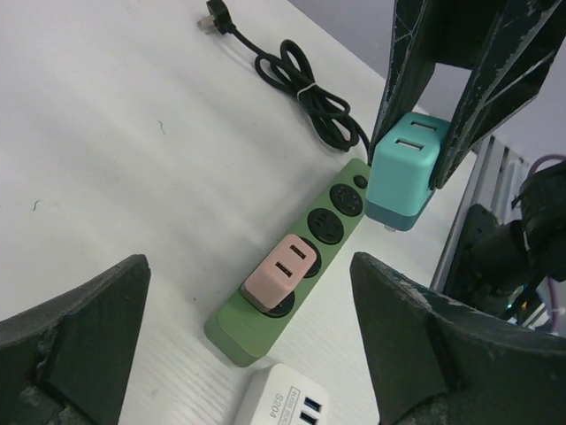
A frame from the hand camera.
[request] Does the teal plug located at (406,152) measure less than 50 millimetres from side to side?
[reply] yes
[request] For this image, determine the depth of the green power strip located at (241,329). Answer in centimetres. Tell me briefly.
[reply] The distance between the lens and the green power strip located at (241,329) is 26.2 centimetres.
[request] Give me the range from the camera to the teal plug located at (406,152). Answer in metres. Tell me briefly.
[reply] From the lens, the teal plug located at (406,152) is about 0.169 metres away.
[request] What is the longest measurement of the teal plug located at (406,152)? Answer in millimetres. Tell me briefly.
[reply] The span of the teal plug located at (406,152) along its longest direction is 57 millimetres.
